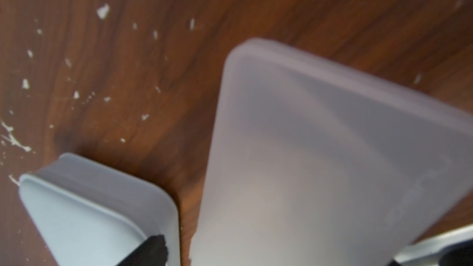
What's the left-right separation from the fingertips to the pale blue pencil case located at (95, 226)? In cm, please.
left 8.2 cm
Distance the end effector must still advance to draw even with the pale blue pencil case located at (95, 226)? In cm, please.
about 1.2 cm
